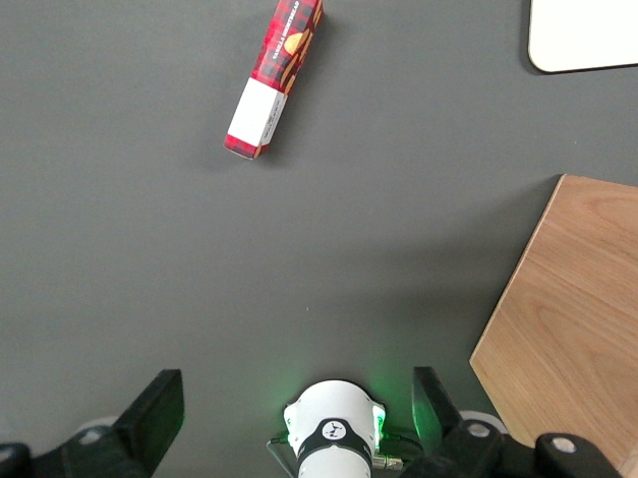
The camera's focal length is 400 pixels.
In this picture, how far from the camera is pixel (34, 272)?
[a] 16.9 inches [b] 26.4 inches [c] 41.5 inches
b

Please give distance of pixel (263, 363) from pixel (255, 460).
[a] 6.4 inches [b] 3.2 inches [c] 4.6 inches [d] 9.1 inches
d

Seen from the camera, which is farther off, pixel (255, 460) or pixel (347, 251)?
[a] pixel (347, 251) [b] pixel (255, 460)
b

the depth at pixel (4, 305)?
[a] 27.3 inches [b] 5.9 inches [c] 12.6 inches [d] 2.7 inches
a

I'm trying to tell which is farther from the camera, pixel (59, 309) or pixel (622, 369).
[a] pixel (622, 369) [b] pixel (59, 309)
b

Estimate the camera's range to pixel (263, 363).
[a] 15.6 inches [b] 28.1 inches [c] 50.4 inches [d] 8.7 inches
b

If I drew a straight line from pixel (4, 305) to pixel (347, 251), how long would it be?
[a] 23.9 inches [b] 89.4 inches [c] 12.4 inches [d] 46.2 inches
a

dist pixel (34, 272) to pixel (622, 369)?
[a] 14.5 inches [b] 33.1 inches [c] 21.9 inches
b

